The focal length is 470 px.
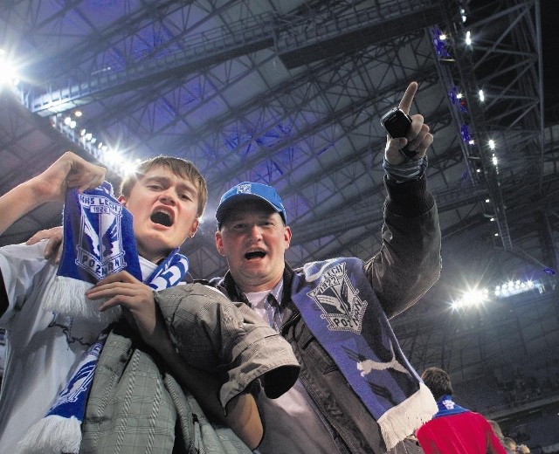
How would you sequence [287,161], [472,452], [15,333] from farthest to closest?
[287,161], [472,452], [15,333]

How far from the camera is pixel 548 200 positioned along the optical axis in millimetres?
17781

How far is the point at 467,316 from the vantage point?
19.9 m

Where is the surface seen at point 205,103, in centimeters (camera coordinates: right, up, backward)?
(-208, 348, -1314)

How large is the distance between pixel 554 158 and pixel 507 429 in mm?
10167

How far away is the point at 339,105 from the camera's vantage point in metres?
15.0

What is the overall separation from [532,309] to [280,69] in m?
15.5

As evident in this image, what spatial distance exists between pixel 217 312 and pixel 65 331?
1.63ft

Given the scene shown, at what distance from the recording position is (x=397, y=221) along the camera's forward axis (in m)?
1.75

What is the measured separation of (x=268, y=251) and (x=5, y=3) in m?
10.9

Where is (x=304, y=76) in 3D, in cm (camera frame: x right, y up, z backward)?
(74, 447, -1382)

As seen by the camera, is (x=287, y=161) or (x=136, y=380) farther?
(x=287, y=161)

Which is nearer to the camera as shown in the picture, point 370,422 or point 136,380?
point 136,380

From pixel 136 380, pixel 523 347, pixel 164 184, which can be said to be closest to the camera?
pixel 136 380

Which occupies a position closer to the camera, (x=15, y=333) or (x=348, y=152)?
(x=15, y=333)

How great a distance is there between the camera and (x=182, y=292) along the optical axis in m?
1.33

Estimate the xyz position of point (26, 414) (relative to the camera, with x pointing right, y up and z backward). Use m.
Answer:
(-0.64, -0.47, -1.18)

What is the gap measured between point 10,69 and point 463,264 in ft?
61.3

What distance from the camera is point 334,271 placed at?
1.84m

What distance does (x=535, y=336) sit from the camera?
2067cm

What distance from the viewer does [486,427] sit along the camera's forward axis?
376cm

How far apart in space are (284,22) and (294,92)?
2.98 meters

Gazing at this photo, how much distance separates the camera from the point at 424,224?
1.74m
